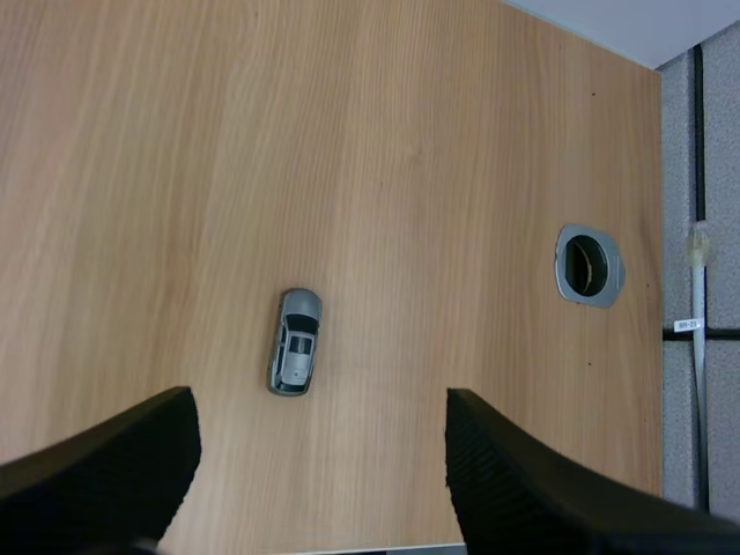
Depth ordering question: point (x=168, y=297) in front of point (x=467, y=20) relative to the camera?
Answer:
Yes
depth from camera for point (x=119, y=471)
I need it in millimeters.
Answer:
Looks like 82 mm.
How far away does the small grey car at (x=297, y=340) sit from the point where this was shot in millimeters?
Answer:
Looks like 278 mm.
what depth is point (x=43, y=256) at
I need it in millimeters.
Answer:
About 250 mm.
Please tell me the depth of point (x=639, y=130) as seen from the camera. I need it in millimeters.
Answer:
Roughly 449 mm from the viewpoint.
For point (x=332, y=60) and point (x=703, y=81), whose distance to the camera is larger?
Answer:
It's point (x=703, y=81).
